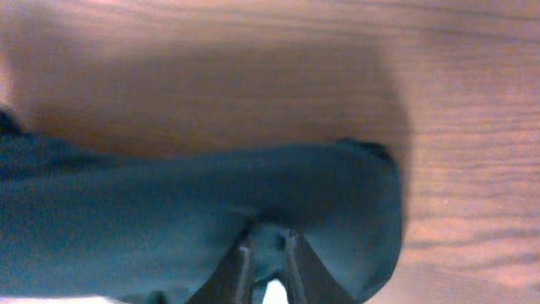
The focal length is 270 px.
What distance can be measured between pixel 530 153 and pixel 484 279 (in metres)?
0.108

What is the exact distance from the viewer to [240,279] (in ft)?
0.208

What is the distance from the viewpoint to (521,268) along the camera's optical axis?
21.6cm

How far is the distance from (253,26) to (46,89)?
0.254 meters

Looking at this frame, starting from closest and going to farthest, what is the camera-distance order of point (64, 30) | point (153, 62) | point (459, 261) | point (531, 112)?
point (531, 112), point (459, 261), point (153, 62), point (64, 30)

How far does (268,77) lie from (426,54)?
0.132m

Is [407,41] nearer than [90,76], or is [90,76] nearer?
[407,41]

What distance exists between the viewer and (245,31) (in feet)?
0.829

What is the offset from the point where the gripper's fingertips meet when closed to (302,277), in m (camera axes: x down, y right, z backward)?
(-0.006, 0.008, 0.032)

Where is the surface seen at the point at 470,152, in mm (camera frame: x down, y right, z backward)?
(1, 163, -218)

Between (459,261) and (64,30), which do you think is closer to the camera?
(459,261)

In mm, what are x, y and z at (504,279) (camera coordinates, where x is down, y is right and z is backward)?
(104, 192, -220)

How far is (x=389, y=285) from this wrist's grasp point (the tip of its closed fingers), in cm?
20.1

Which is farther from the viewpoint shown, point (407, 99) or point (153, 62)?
point (153, 62)

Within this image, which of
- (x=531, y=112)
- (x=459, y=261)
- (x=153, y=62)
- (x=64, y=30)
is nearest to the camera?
(x=531, y=112)

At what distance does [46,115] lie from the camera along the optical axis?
31.6 cm

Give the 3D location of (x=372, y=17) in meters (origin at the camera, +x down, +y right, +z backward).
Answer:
(-0.111, 0.088, -0.227)

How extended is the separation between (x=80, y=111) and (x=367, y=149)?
0.306 meters

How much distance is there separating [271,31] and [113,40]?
0.171m

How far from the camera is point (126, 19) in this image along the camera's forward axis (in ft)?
0.922

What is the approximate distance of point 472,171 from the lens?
0.219 metres

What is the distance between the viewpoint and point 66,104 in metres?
0.308

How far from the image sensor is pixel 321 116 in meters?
0.243

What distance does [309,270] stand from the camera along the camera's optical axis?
0.065 meters

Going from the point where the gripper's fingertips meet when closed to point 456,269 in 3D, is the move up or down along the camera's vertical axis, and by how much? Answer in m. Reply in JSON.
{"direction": "down", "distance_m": 0.065}

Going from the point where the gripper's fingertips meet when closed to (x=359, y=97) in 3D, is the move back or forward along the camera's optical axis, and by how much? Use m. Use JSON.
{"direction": "forward", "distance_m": 0.140}

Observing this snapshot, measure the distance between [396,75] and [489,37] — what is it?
0.071m
